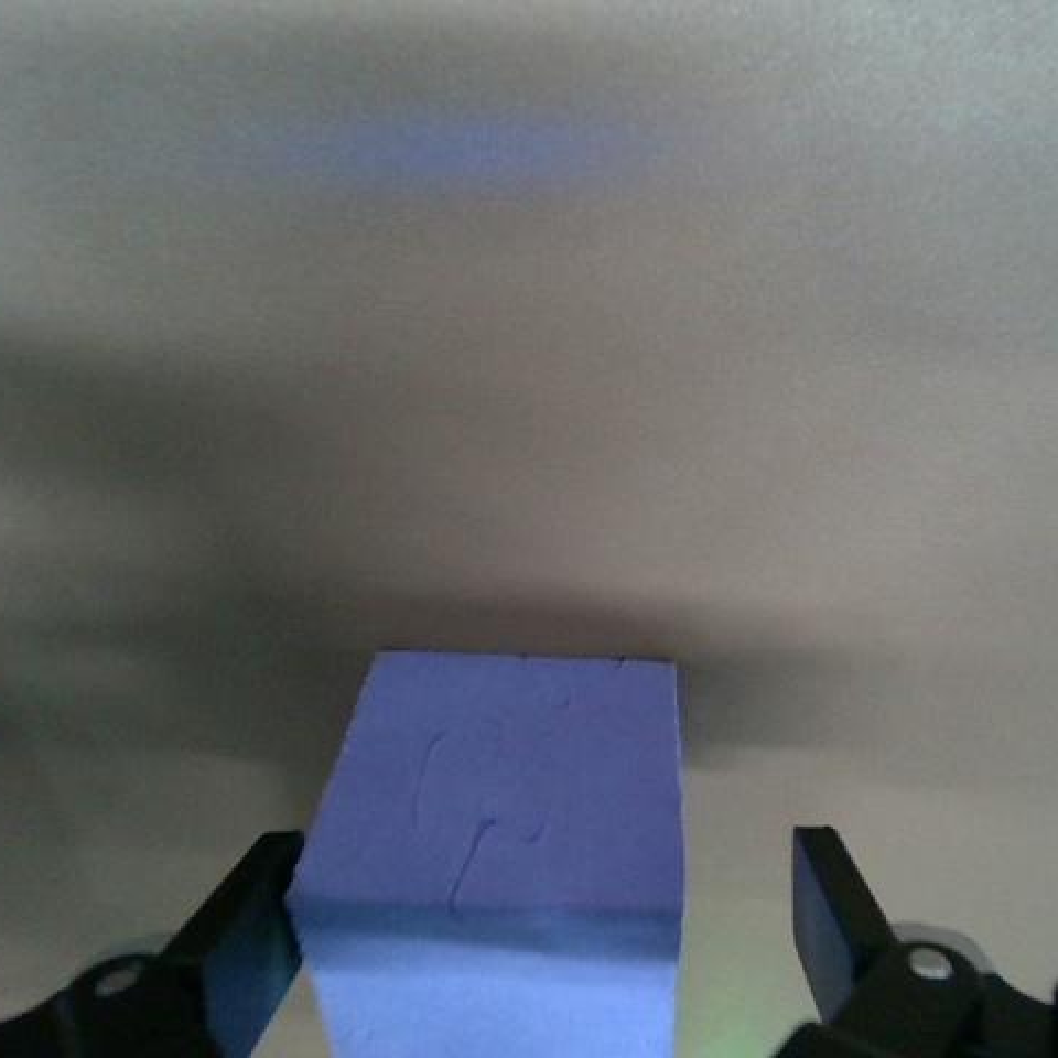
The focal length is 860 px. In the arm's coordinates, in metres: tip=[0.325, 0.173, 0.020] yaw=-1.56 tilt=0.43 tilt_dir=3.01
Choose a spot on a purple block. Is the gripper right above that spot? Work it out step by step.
Purple block: pixel (483, 898)
Going straight down, the gripper lands at: (553, 843)
Gap right in the image ≈ -0.006 m
Gap up in the image ≈ 0.025 m (measured in the arm's xy plane; from this camera angle, the point appears below the landing spot)
Image right, in the arm's axes = (cos(yaw), sin(yaw)) = (cos(-1.56), sin(-1.56)) = (0.011, -1.000)
Image up, in the arm's axes = (-sin(yaw), cos(yaw)) = (1.000, 0.011)
Move = gap right · image right + gap up · image up = -0.006 · (0.011, -1.000) + 0.025 · (1.000, 0.011) = (0.025, 0.006) m
New position = tip + move = (0.325, 0.173) + (0.025, 0.006) = (0.350, 0.179) m
Length of the move = √(0.025² + 0.006²) = 0.026 m
Lined up (within 0.02 m)? 0.026 ≥ 0.02, so no
